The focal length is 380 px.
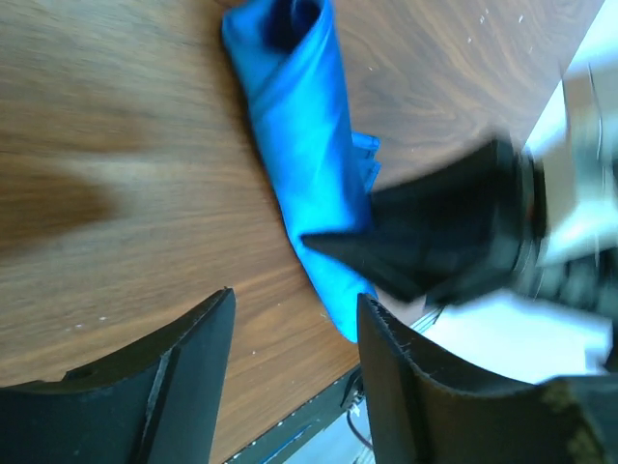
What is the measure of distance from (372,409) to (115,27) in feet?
0.46

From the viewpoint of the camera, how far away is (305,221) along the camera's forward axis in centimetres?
22.2

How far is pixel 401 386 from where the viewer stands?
72 millimetres

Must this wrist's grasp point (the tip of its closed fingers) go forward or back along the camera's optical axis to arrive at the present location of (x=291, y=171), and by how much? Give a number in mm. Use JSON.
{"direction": "forward", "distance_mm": 40}

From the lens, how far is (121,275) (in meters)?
0.17

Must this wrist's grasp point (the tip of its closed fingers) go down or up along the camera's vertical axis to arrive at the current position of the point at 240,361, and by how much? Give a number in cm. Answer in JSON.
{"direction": "down", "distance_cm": 7.4}

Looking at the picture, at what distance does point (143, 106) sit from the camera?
0.14 metres

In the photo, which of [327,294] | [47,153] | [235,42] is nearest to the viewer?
[47,153]

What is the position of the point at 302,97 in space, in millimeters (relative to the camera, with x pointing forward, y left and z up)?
(159, 5, 58)

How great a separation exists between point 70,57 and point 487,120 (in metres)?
0.44

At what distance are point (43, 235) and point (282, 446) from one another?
440 millimetres

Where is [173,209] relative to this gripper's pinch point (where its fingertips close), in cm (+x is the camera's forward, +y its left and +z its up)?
(2.5, 5.7, 3.6)

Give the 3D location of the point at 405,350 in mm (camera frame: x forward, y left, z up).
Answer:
(87, -21, -27)

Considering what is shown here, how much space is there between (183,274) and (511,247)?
0.16 meters

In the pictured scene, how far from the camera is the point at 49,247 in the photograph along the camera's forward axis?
14.0cm

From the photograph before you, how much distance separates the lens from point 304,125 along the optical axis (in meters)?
0.17

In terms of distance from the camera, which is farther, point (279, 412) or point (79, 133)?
point (279, 412)

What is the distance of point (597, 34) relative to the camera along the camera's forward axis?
0.64 meters

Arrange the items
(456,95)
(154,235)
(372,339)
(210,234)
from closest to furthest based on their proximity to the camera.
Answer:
(372,339), (154,235), (210,234), (456,95)

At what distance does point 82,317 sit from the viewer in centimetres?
16.6

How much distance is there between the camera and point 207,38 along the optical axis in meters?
0.14

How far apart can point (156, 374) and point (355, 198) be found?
0.524ft

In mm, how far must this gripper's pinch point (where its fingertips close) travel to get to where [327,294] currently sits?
145

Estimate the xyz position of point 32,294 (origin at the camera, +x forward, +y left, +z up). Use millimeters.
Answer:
(144, 110, -23)

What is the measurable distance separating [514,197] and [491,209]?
0.042 ft

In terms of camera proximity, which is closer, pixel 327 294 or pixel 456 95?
pixel 327 294

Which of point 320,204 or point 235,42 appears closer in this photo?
point 235,42
